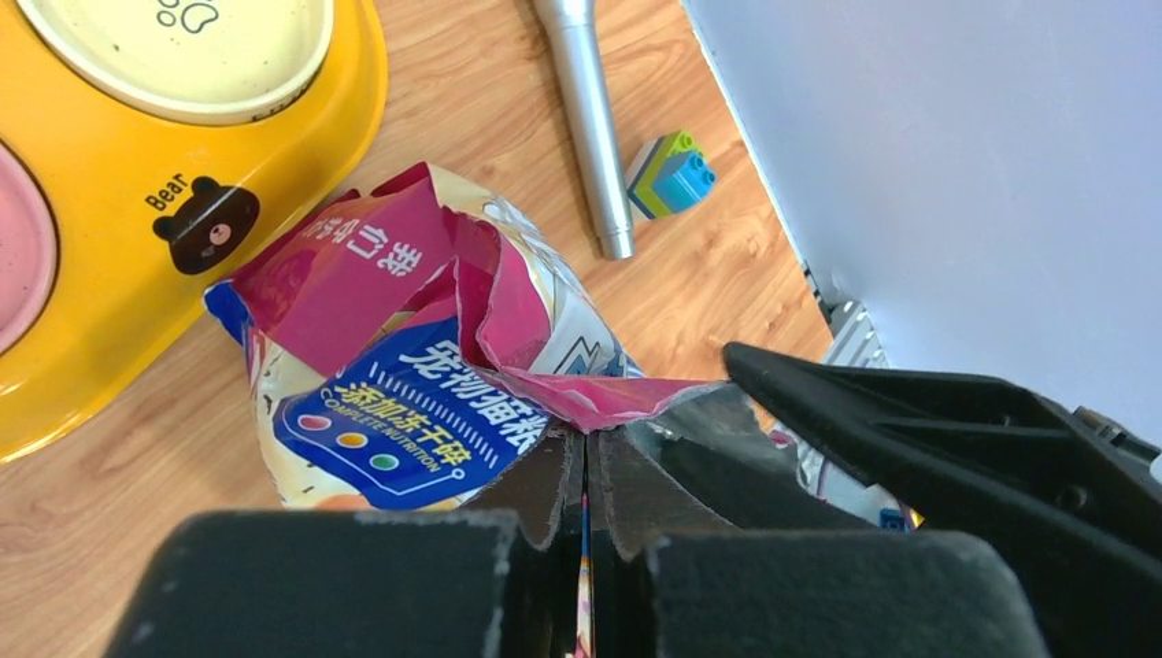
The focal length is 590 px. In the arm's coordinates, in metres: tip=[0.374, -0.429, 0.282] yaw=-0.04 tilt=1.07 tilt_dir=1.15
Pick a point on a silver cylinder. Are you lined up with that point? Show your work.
Silver cylinder: pixel (583, 58)
Where the gripper would land if lowered vertically: (460, 392)
Gap right in the image ≈ 0.146 m
Gap up in the image ≈ 0.236 m
Image right, in the arm's axes = (cos(yaw), sin(yaw)) = (cos(-0.04), sin(-0.04)) = (0.999, -0.040)
Image up, in the arm's axes = (-sin(yaw), cos(yaw)) = (0.040, 0.999)
Move = gap right · image right + gap up · image up = 0.146 · (0.999, -0.040) + 0.236 · (0.040, 0.999) = (0.155, 0.230) m
Goal = tip + move = (0.374, -0.429) + (0.155, 0.230) = (0.529, -0.199) m
Length of the move = √(0.155² + 0.230²) = 0.277 m
Lined up (within 0.02 m)? 0.277 ≥ 0.02, so no
